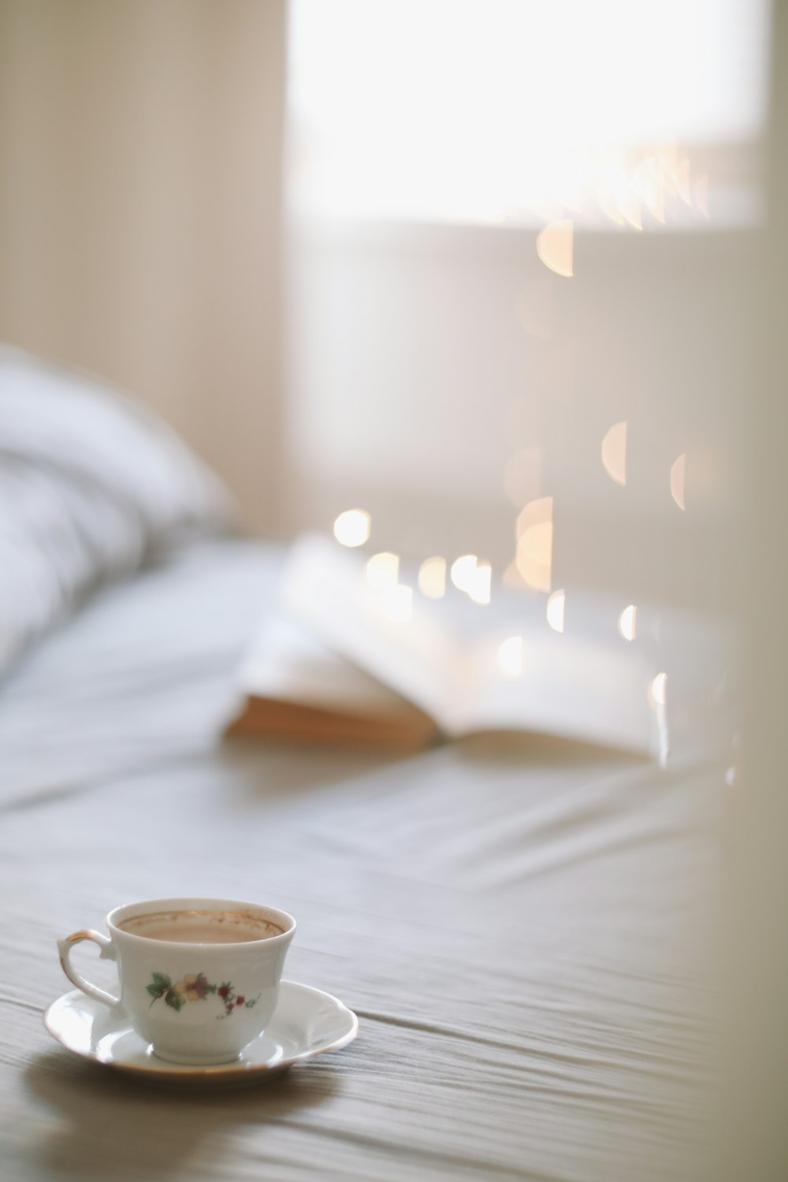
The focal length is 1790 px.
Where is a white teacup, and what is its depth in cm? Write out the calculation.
Position in the image: (193, 971)
Opposite edges: (61, 962), (280, 979)
Span in the image = √((280 - 61)² + (979 - 962)²) = 220 px
True span ≈ 8.9 cm
Distance = focal length · true span / span in the image = 1790 · 8.9 / 220 = 72.4 cm
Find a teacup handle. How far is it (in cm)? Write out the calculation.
Position in the image: (77, 975)
Opposite edges: (75, 931), (111, 1009)
Span in the image = √((111 - 75)² + (1009 - 931)²) = 86 px
True span ≈ 3.6 cm
Distance = focal length · true span / span in the image = 1790 · 3.6 / 86 = 74.9 cm
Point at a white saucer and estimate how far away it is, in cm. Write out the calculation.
Position in the image: (254, 1064)
Opposite edges: (58, 1040), (356, 1033)
Span in the image = √((356 - 58)² + (1040 - 1033)²) = 298 px
True span ≈ 12.4 cm
Distance = focal length · true span / span in the image = 1790 · 12.4 / 298 = 74.5 cm
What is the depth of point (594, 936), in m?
0.927
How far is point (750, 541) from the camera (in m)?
0.516
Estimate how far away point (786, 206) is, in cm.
50.7
